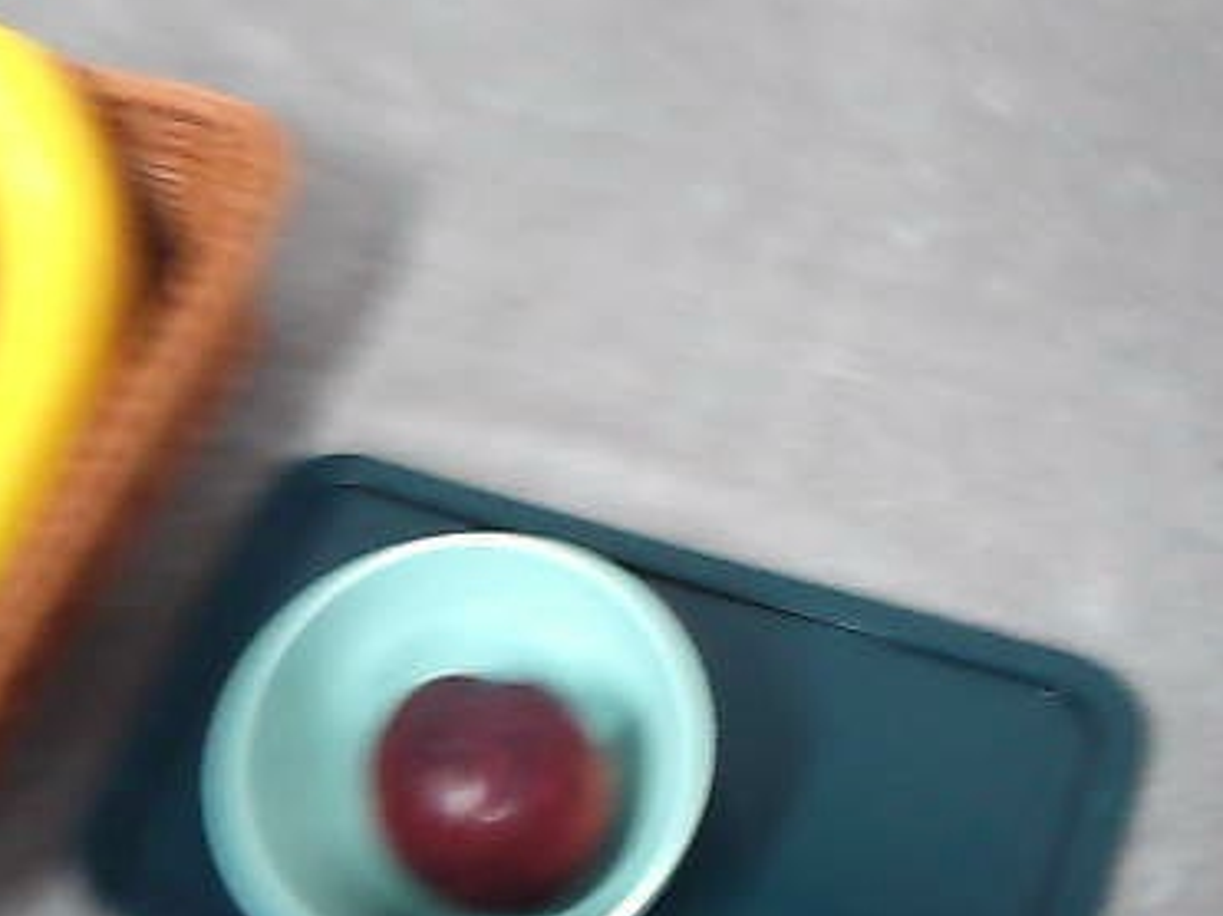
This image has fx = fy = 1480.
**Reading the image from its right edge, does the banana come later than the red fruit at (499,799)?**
Yes.

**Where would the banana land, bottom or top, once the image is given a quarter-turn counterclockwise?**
Bottom.

